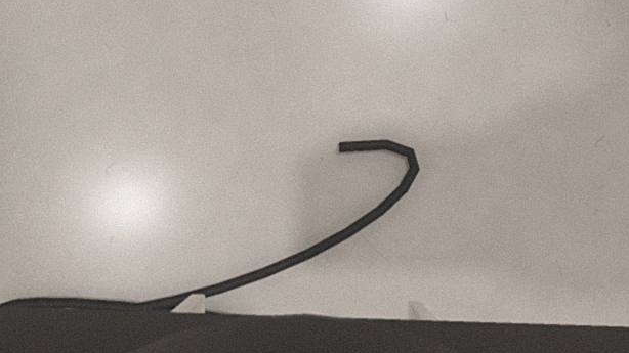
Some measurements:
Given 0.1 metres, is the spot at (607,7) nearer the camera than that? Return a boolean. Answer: False
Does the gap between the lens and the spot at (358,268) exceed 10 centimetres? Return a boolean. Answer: True
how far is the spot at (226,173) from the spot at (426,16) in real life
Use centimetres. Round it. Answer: 12 centimetres
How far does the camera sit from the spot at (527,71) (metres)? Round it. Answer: 0.23 metres
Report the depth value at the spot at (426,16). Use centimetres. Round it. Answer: 22 centimetres
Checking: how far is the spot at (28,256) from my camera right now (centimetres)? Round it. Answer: 23 centimetres
